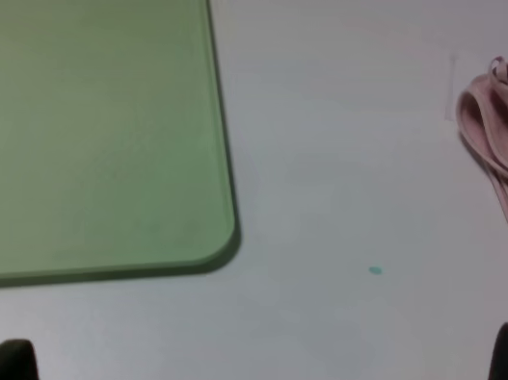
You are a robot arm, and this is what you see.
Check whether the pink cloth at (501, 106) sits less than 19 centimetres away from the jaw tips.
Nope.
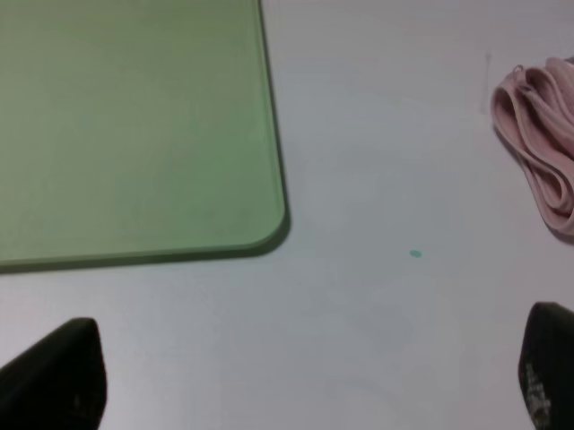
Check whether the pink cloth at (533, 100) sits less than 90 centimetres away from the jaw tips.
Yep.
